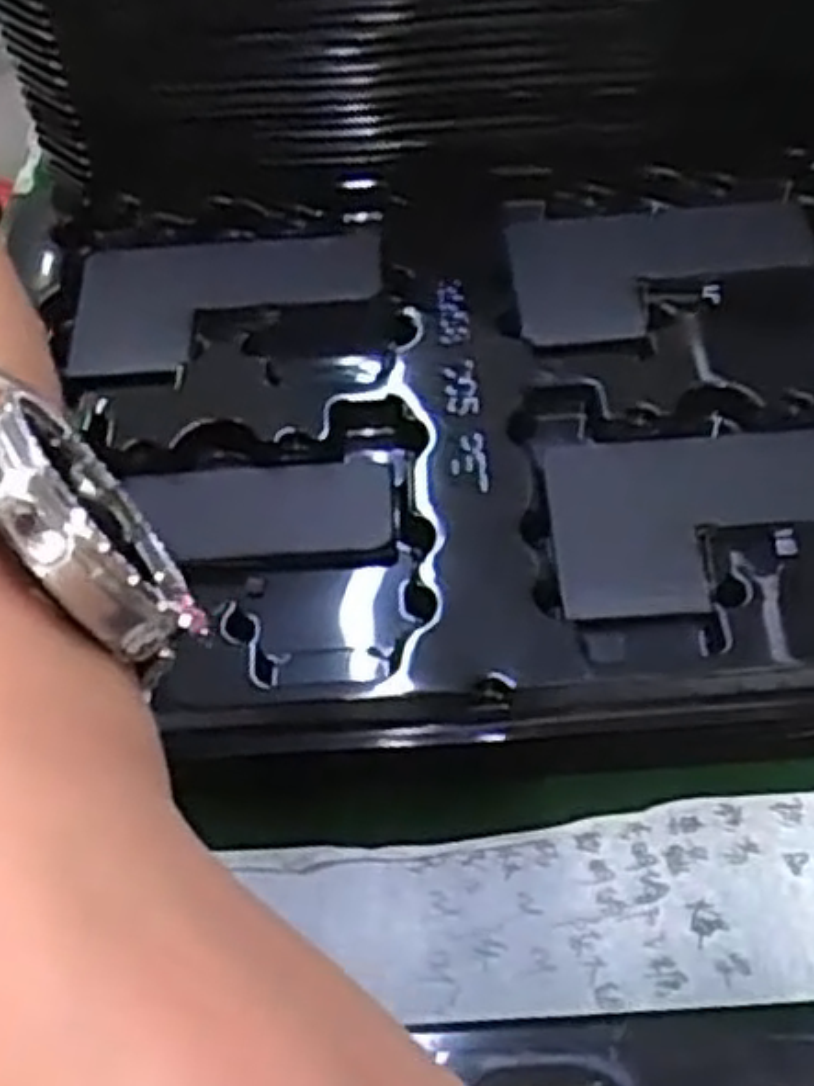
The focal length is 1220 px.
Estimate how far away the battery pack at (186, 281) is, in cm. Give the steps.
Edge pixels: (75, 313), (379, 291)
Physical size ~ 9.6 cm
Apparent size = sqrt((379 - 75)**2 + (313 - 291)**2) = 305 px
Distance = focal length * physical size / apparent size = 1220 * 9.6 / 305 = 38.4 cm
